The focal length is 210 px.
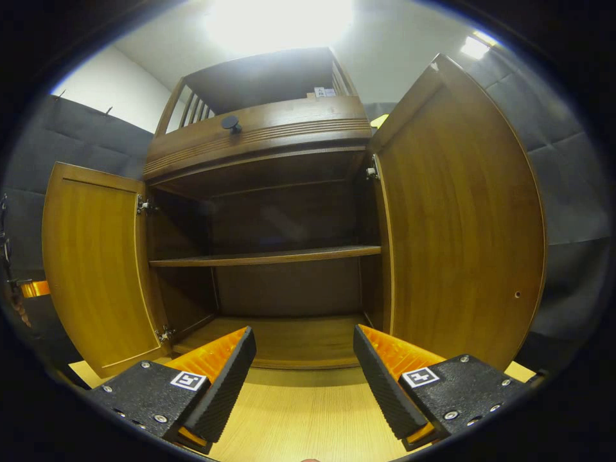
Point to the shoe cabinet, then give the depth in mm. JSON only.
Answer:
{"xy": [269, 212], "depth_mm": 720}

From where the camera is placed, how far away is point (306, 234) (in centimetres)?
71.0

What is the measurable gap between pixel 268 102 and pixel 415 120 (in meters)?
0.861

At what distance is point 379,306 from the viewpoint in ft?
1.325

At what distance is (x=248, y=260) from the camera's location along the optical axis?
36.9 centimetres

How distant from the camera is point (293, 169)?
1.582 feet

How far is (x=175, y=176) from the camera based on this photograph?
1.317ft

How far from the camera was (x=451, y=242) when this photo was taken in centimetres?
17.5

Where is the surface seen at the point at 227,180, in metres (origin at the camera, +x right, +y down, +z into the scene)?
(-0.219, -0.156, 0.513)

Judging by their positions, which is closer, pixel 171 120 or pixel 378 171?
pixel 378 171

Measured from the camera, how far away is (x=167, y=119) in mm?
460

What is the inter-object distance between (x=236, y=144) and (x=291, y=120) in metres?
0.131

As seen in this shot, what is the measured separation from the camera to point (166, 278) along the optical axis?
1.511 ft

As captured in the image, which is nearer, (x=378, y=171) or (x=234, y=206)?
(x=378, y=171)

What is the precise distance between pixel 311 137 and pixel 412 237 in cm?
27.9

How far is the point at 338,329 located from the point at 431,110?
663mm

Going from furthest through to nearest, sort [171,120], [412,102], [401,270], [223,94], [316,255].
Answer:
[223,94]
[171,120]
[316,255]
[401,270]
[412,102]

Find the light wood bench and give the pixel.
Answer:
(301,417)

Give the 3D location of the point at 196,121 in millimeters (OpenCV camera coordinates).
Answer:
(-478, -543, 674)
